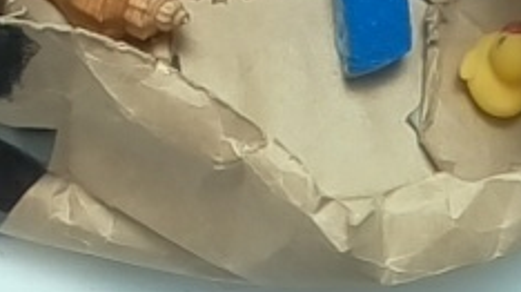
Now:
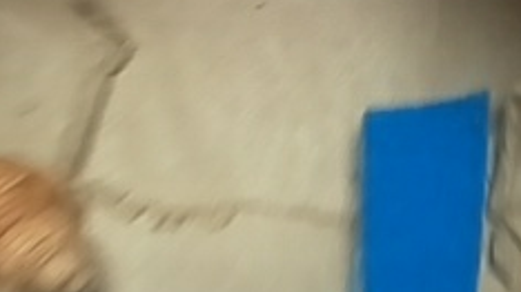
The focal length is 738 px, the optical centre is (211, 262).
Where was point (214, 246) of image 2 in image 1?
[250, 5]
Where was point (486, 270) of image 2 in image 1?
out of view
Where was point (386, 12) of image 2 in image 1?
out of view
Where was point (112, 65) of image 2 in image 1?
out of view
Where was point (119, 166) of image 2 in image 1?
out of view
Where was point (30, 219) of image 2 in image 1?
out of view
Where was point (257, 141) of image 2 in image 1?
out of view
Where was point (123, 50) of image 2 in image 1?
out of view
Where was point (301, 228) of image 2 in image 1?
out of view
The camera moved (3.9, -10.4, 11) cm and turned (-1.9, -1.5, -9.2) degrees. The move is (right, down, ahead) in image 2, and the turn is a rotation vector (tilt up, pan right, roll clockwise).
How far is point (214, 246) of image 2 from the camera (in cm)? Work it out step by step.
Match in image 1: (250, 5)
Lens distortion: small
Without the rotation = (250, 5) rotated by (1.9, 1.5, 9.2) degrees = (313, -12)
Shift in y = -12 - 246 = -258 px
Pixels from centre = -12 - 262 = -274 px
Depth = (focal length * move down - pixels from centre * move ahead) / shift = (738 * (-10.4) - (-274) * 11) / (-258) = (-7675.2 - (-3014)) / (-258) = -4661.2 / (-258) = 18.1 cm
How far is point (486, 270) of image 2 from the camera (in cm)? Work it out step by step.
Match in image 1: out of view, so can't triangulate
Depth ≈ 17.5 cm
